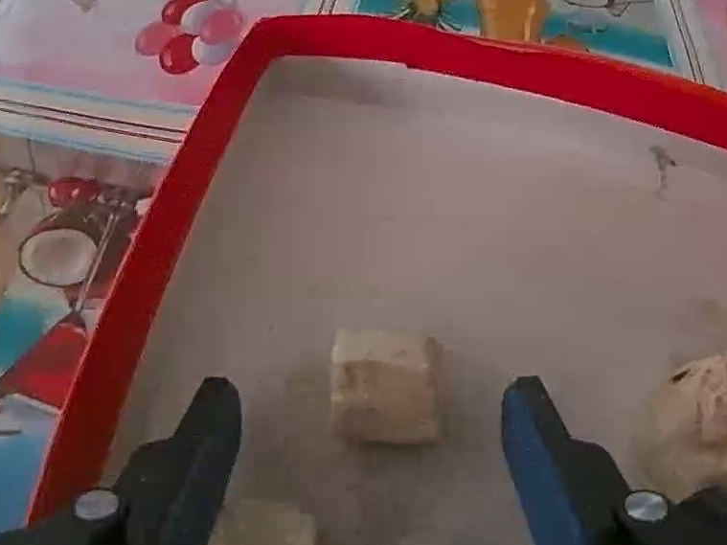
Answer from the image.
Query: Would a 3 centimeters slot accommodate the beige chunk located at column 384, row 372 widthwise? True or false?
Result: True
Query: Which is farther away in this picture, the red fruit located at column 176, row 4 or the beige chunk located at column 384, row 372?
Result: The red fruit
